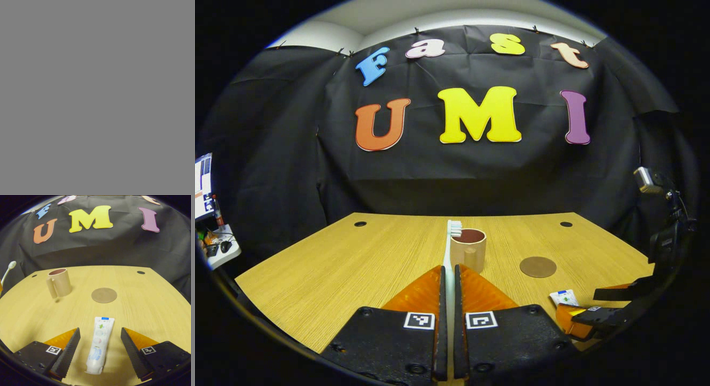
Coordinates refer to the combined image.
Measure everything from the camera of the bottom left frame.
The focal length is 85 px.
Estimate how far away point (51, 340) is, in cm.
8.5
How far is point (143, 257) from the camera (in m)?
0.523
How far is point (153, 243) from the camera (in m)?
0.423
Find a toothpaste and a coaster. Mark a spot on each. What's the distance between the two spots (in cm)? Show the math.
Toothpaste: at (100, 343), depth ≈ 13.6 cm
Coaster: at (103, 295), depth ≈ 27.7 cm
Difference in the image plane ≈ 10.1 cm
Depth difference = 27.7 - 13.6 = 14.1 cm
Distance = √(difference in the image plane² + depth difference²) = √(10.1² + 14.1²) = 17.3 cm
